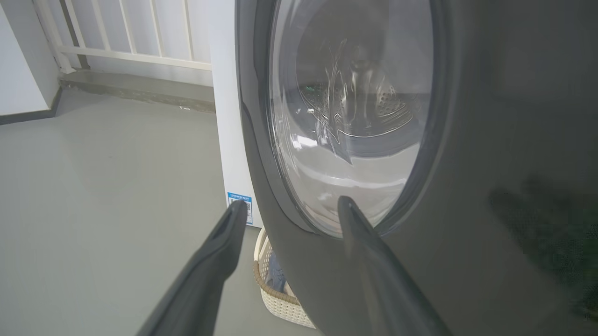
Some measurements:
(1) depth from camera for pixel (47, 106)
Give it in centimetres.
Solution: About 101.2 centimetres
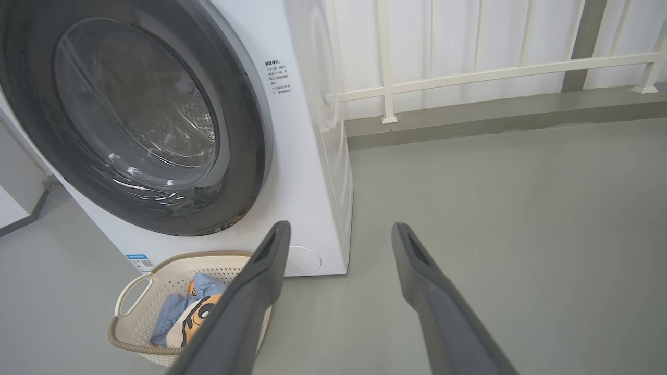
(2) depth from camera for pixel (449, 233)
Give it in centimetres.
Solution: About 66.4 centimetres
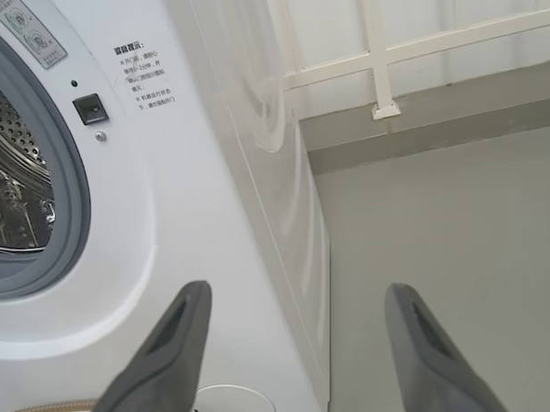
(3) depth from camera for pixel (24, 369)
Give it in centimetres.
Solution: About 50.9 centimetres
